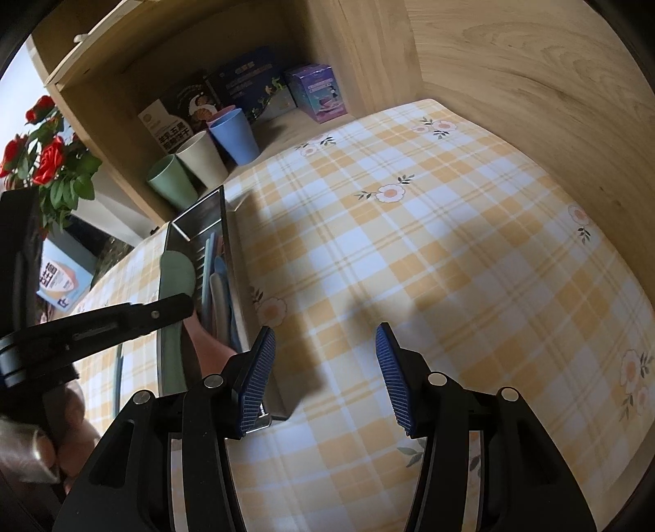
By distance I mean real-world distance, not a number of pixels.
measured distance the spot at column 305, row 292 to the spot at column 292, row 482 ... 15.3 cm.
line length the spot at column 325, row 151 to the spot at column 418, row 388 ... 33.9 cm.
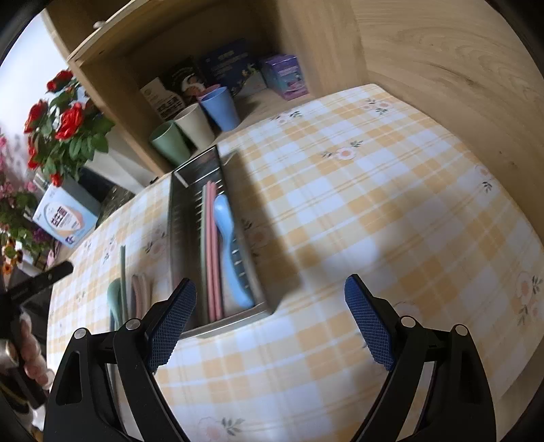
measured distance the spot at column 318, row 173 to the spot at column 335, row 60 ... 29.6 cm.
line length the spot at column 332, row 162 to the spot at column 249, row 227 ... 14.2 cm.
